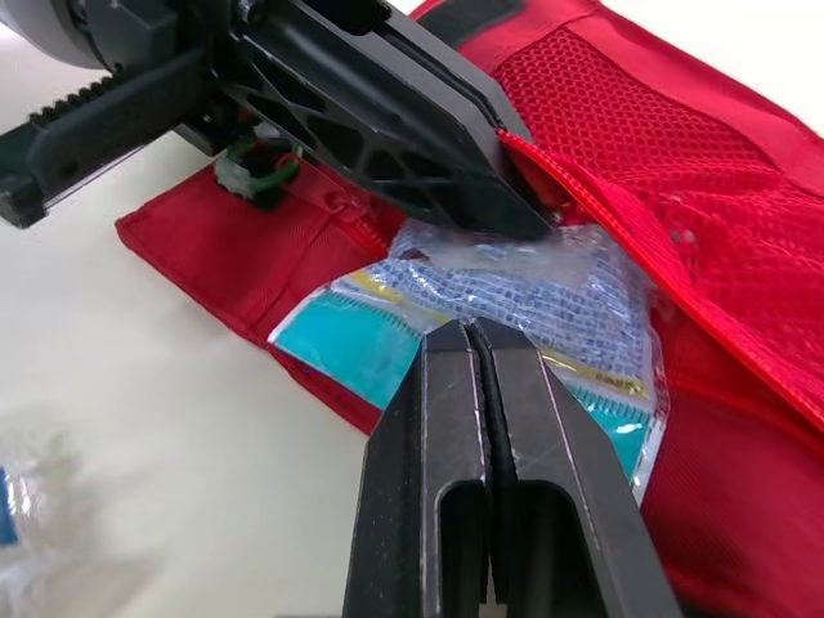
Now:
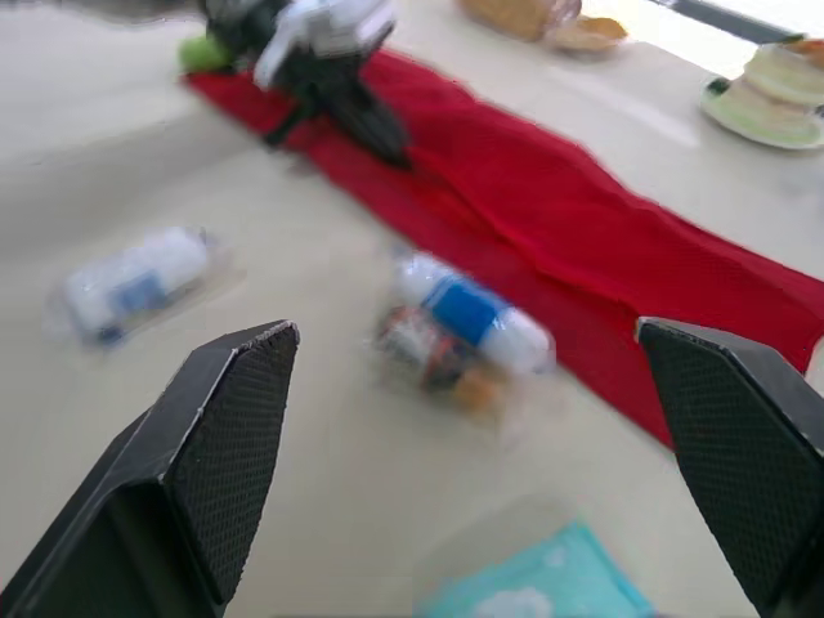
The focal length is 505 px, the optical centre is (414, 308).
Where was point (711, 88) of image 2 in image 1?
out of view
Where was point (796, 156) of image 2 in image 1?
out of view
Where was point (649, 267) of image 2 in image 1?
out of view
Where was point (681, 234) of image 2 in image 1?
out of view
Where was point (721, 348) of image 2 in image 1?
on the gripper
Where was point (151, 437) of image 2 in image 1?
on the gripper
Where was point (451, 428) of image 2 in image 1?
out of view
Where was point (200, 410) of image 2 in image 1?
on the gripper
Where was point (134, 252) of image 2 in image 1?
out of view
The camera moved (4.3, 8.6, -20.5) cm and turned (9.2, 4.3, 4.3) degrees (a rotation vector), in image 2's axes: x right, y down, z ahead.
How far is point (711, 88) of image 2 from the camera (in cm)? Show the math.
Same point in image 1: out of view, so can't triangulate
Estimated depth ~ 48.1 cm
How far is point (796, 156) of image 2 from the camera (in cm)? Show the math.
Same point in image 1: out of view, so can't triangulate
Estimated depth ~ 45.4 cm
